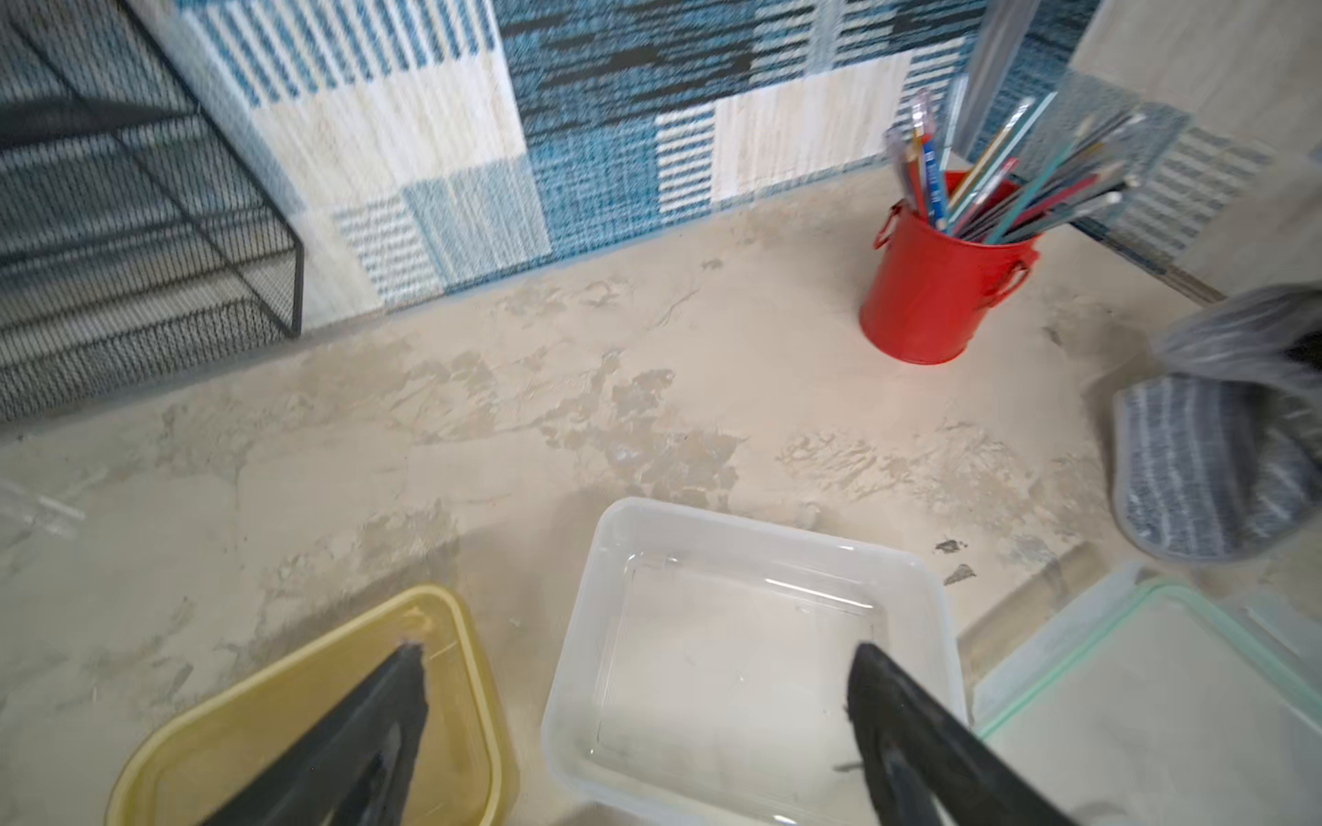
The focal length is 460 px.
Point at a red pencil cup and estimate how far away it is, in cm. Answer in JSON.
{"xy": [943, 279], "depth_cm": 34.7}
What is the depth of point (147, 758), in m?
0.235
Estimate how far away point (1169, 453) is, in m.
0.318
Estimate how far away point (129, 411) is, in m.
0.451
